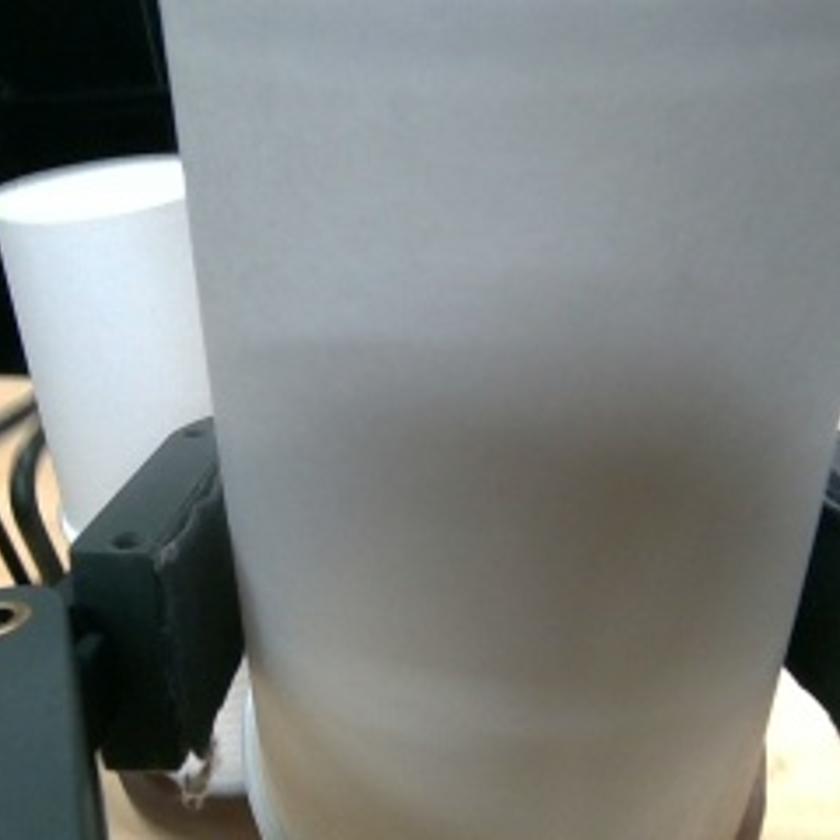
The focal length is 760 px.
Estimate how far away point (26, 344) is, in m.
0.188
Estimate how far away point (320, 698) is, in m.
0.070
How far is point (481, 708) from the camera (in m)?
0.064
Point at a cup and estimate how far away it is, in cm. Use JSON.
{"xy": [540, 421], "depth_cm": 5.2}
